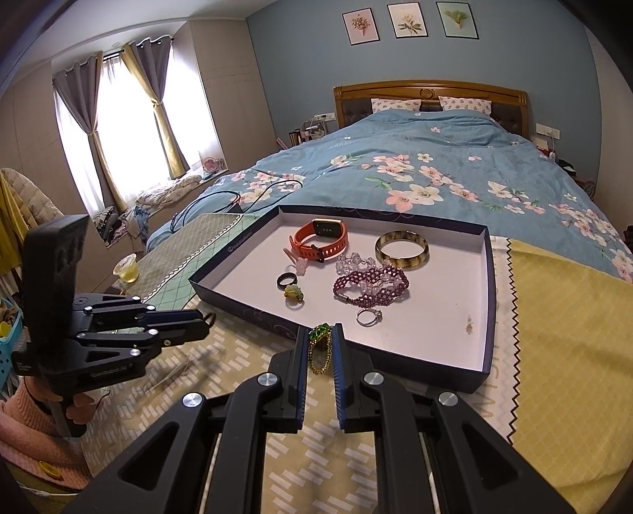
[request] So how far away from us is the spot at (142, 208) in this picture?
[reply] 169.7 cm
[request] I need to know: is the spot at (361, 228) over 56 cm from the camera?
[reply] No
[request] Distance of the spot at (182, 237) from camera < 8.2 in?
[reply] No
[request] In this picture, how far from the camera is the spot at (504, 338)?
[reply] 15.4 cm
